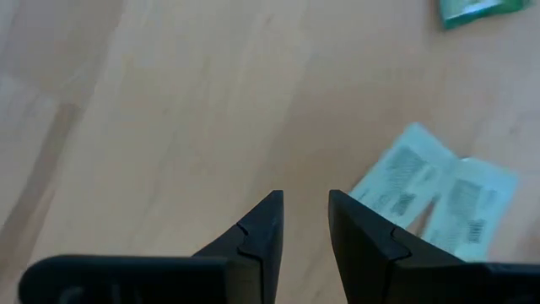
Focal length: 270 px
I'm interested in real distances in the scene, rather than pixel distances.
The straight-line distance between point x=431, y=178 and point x=492, y=245 is 5.0 centimetres.
From where the picture was taken, point x=473, y=27 is about 13.1 centimetres away.
From the viewpoint of this photo, point x=492, y=245 is 14.2 centimetres away.
The range from the camera to point x=361, y=30 is 13.1 centimetres.
Going straight from point x=361, y=30 to point x=83, y=185 covers 16.0 centimetres.
